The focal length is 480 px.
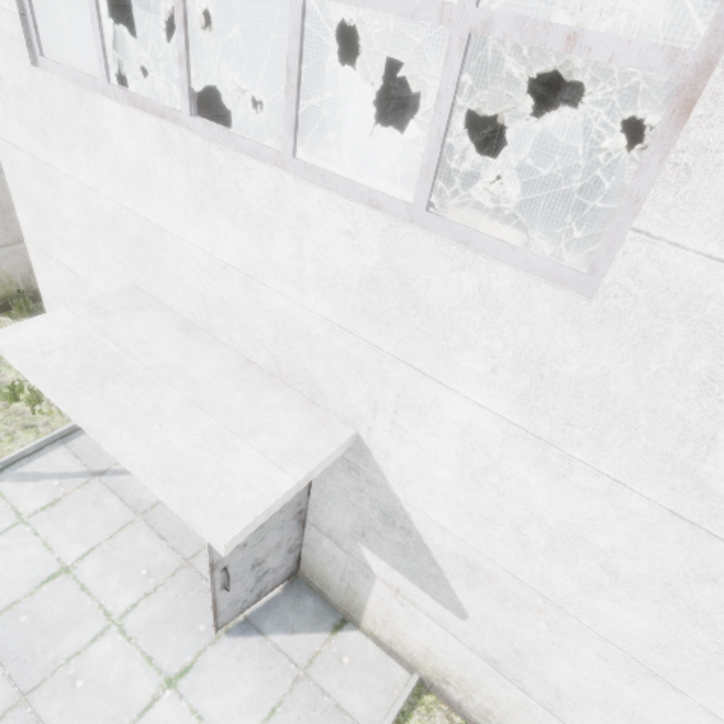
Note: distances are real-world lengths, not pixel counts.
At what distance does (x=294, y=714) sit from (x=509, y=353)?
4.57 metres

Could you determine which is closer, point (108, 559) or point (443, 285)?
point (443, 285)

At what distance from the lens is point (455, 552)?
4094 millimetres

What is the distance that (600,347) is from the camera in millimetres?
2668

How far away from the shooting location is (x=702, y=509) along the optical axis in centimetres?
270

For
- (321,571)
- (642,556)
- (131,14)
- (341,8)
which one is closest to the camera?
(642,556)

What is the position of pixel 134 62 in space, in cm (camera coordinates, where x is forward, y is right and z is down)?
(674, -311, -406)

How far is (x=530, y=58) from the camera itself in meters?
16.5

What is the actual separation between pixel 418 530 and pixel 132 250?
4.08 meters

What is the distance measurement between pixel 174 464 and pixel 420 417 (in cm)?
189

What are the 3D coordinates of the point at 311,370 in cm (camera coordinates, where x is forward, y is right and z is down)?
(422, -44, 8)

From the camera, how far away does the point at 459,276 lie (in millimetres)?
2996

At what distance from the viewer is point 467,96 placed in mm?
14804

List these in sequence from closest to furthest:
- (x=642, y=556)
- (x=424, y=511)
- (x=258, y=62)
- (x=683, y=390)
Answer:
(x=683, y=390)
(x=642, y=556)
(x=424, y=511)
(x=258, y=62)

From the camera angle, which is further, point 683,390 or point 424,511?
point 424,511

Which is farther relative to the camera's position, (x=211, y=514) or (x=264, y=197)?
(x=264, y=197)

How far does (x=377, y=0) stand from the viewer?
2.68 metres

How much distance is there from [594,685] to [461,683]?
5.28ft

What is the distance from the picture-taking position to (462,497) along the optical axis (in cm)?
377

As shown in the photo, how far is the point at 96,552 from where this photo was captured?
600 cm

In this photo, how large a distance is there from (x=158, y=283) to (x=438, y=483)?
3542 millimetres

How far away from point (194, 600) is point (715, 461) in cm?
555

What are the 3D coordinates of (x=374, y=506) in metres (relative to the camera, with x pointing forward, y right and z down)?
(4.51, 0.12, 1.37)
